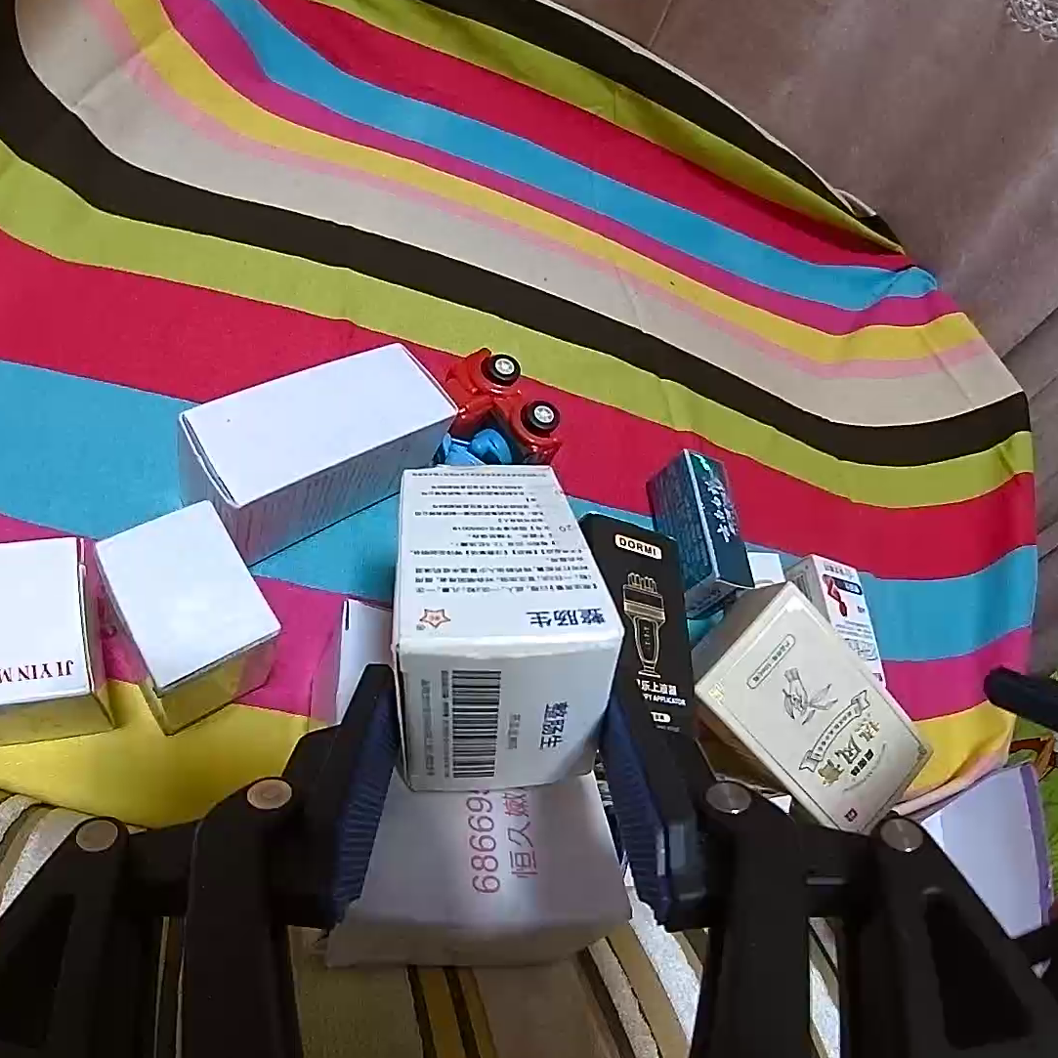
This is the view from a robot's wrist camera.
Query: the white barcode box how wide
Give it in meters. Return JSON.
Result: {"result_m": 0.038}
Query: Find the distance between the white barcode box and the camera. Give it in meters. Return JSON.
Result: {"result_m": 0.099}
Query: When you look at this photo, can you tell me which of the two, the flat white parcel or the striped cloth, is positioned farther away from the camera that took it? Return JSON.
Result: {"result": "striped cloth"}
